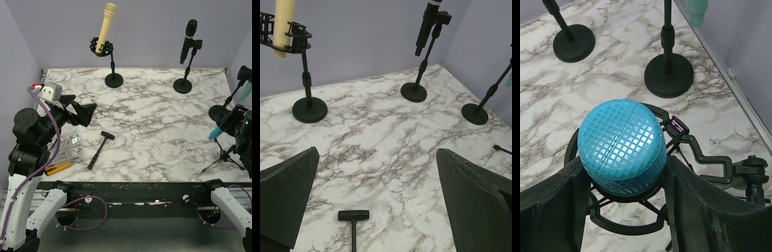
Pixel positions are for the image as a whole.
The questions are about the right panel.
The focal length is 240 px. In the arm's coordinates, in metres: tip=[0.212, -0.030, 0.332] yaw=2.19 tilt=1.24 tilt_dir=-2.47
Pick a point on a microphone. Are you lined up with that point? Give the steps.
Microphone: pixel (623, 178)
Spot straight below the gripper: (627, 160)
Error right in the picture ≈ 0.007 m
Error up in the picture ≈ -0.018 m
Picture right, in the arm's axes = (cos(yaw), sin(yaw)) = (cos(2.19), sin(2.19)) = (-0.580, 0.814)
Picture up, in the arm's axes = (-sin(yaw), cos(yaw)) = (-0.814, -0.580)
Move = error right × picture right + error up × picture up = 0.007 × (-0.580, 0.814) + (-0.018) × (-0.814, -0.580) = (0.011, 0.016) m
Target = tip + move = (0.212, -0.030) + (0.011, 0.016) = (0.223, -0.014) m
Length of the move = √(0.011² + 0.016²) = 0.019 m
Lined up (within 0.02 m)? 0.019 < 0.02, so yes
